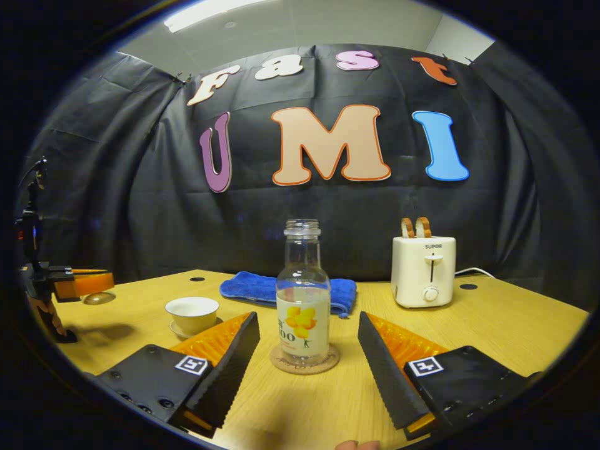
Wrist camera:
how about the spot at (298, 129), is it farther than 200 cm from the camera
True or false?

false

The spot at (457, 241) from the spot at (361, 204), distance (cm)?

38.5 cm

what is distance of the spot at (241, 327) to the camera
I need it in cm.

11.8 cm

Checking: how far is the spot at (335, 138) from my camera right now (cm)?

64.3 cm

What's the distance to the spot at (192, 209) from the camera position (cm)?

82.2 cm

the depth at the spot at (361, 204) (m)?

0.636 m

